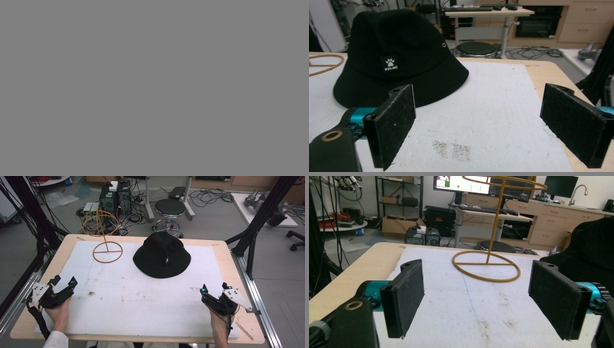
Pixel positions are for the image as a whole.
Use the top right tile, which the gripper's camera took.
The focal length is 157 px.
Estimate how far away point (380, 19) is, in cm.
27.1
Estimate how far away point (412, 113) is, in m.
0.101
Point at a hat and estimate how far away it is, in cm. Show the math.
Pixel: (395, 54)
Edge pixels: (346, 58), (455, 58)
Span in pixels = 455 - 346 = 109 px
True span ~ 22.1 cm
Distance from the camera = focal length * true span / span in pixels = 157 * 22.1 / 109 = 31.8 cm
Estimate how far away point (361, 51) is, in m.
0.294
